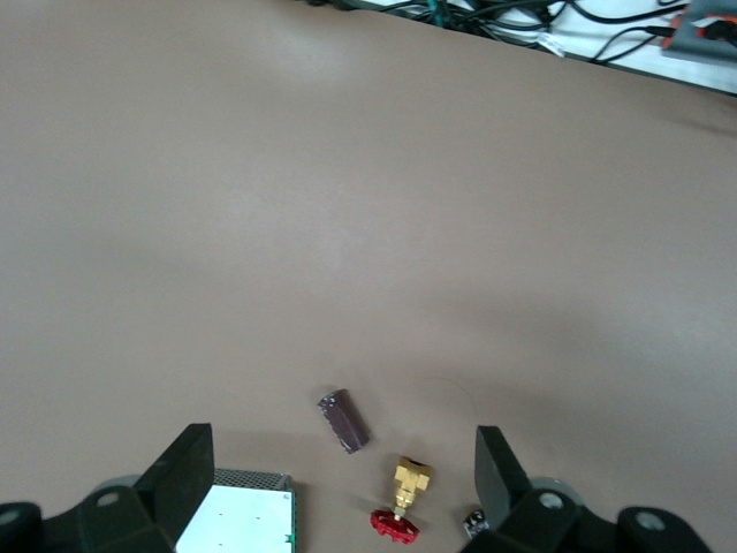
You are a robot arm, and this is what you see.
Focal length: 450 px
Query: Work out how far the dark brown cylindrical capacitor at pixel 336,406 is from the camera's viewpoint. Reply in plain English.
Result: The dark brown cylindrical capacitor at pixel 336,406 sits about 467 millimetres away.
Query: Grasp planning: width of the dark brown cylindrical capacitor at pixel 336,406? Reply in plain English.
Result: 33 millimetres, roughly.
Query: I'd like the real length of the dark brown cylindrical capacitor at pixel 336,406, please. Reply in plain English.
Result: That's around 63 millimetres.
